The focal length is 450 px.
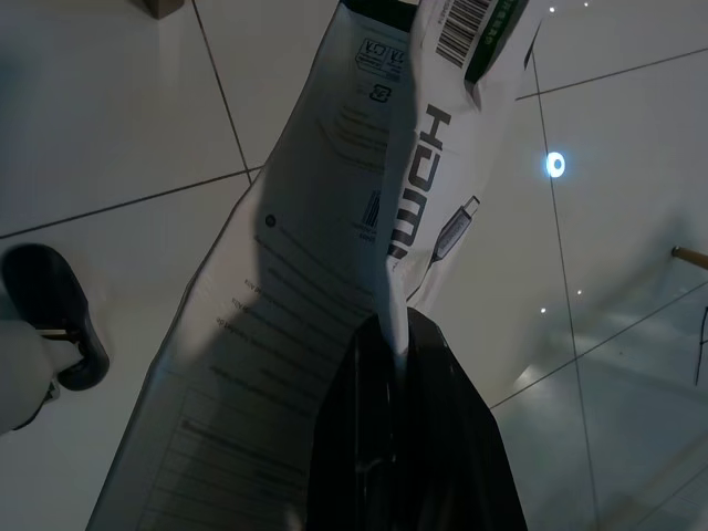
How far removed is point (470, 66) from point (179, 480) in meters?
0.120

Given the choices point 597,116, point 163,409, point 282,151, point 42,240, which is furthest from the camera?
point 597,116

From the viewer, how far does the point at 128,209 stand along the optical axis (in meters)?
0.588

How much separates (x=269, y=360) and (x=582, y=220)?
3.255 feet

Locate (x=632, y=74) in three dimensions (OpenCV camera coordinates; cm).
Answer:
(58.3, -39.0, 94.0)

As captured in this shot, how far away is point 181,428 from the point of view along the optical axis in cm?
10.1

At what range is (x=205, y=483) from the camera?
10.0 cm

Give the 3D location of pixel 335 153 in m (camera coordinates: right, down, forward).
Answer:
(-0.005, -0.030, 0.126)

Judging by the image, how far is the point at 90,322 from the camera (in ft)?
1.948

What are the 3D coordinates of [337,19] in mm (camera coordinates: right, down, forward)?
(-5, -75, 140)

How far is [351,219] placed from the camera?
120 millimetres

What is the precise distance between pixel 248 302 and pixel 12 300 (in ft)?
1.913

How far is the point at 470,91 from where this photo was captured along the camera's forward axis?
11.1 cm

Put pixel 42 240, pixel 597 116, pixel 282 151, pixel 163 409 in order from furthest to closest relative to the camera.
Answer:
pixel 597 116
pixel 42 240
pixel 282 151
pixel 163 409

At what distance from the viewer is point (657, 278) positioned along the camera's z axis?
106.7 centimetres

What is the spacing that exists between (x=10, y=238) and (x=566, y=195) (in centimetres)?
94.3

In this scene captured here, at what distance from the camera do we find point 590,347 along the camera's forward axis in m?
1.001

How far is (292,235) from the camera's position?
4.53 inches

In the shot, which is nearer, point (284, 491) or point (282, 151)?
point (284, 491)

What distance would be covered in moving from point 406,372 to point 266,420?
0.045 m

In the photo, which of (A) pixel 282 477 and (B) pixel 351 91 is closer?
(A) pixel 282 477
